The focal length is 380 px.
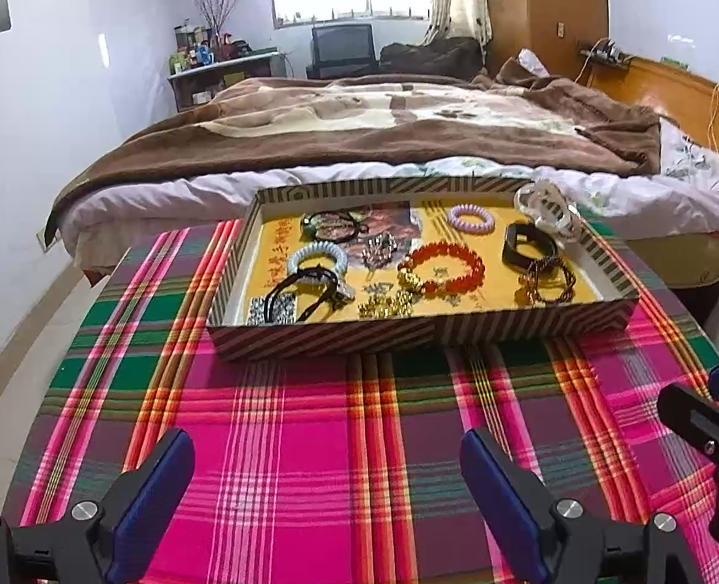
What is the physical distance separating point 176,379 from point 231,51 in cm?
280.1

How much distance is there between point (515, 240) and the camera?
0.327m

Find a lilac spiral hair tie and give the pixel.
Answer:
[472, 218]

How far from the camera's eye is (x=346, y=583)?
13.6cm

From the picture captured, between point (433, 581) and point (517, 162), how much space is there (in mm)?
786

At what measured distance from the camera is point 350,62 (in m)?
2.349

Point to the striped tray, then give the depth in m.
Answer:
(426,337), 0.243 m

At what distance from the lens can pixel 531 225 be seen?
34.7 centimetres

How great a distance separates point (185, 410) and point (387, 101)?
1.222m

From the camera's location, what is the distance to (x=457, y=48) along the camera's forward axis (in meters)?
2.100

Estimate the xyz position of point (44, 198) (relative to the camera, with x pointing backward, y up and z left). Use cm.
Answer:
(-109.1, 42.0, 125.0)

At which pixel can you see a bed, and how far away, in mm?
[395, 126], 885 mm

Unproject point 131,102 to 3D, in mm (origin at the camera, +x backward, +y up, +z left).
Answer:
(-1655, 1120, 1253)

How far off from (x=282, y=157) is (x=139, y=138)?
40.9 cm

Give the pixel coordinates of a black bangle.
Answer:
(527, 248)

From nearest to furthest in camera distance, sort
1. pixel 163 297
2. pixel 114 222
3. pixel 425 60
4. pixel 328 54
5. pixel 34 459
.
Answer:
1. pixel 34 459
2. pixel 163 297
3. pixel 114 222
4. pixel 425 60
5. pixel 328 54

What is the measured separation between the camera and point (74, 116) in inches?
47.74

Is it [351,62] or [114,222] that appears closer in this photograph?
[114,222]

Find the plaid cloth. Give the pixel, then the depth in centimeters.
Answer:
[310,438], 20.2 centimeters

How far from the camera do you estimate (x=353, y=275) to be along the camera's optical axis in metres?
0.317

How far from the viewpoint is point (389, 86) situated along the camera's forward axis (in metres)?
1.583

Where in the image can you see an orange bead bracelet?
[447, 267]

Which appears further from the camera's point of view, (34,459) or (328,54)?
(328,54)
